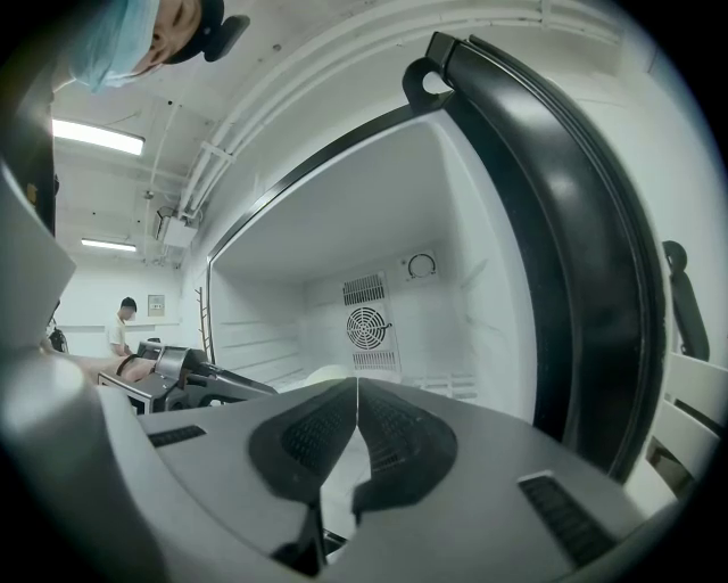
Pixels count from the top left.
| estimated 3D distance, the surface at <378, 232> to the surface at <286, 196> | 13.3 centimetres |
| range to the surface at <501, 370> | 8.3 centimetres |
| the surface at <286, 196> depth from viewpoint | 14.6 centimetres |
| the surface at <421, 343> or the surface at <289, 369> farther away | the surface at <289, 369> |
| farther item, the surface at <378, 232> vs the surface at <257, 363> | the surface at <257, 363> |
